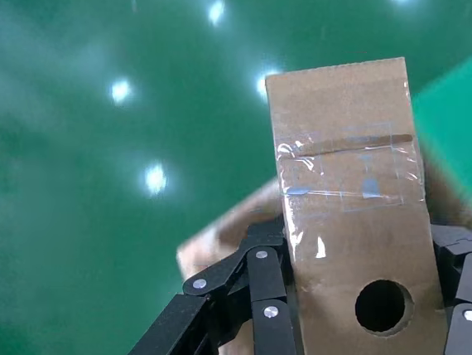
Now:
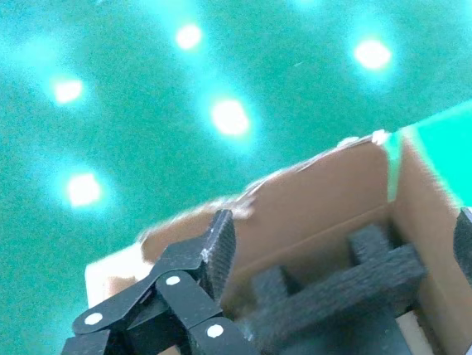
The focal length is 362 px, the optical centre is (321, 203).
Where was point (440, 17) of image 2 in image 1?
out of view
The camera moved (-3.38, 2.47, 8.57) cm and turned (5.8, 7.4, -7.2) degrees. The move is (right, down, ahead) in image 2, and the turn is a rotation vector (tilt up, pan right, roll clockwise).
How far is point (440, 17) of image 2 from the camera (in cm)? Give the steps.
Match in image 1: out of view, so can't triangulate
Depth by eye: about 55.6 cm
